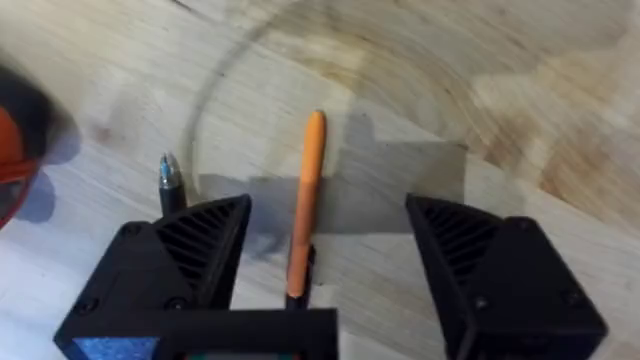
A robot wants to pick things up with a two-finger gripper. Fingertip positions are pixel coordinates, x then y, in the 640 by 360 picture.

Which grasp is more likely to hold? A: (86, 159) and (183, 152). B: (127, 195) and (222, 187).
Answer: B

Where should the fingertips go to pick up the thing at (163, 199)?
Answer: [[126, 188], [223, 194]]

